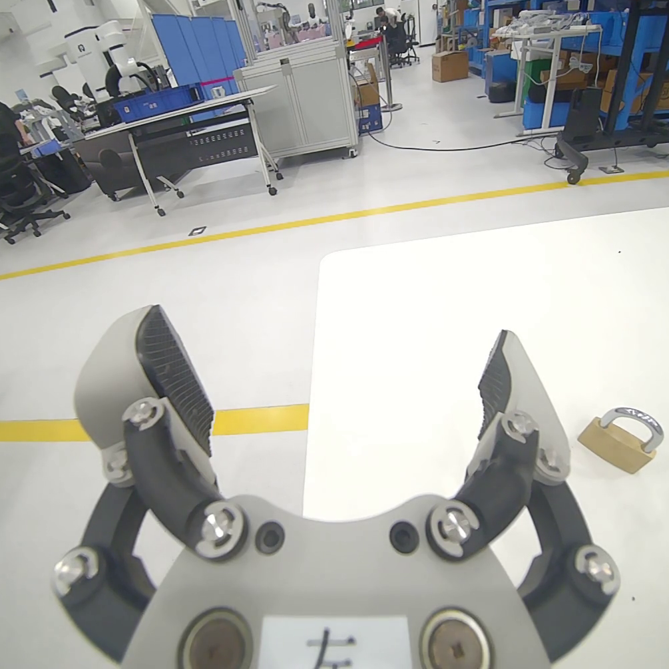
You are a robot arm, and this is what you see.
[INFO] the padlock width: 4.6 centimetres
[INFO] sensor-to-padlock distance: 24.0 centimetres
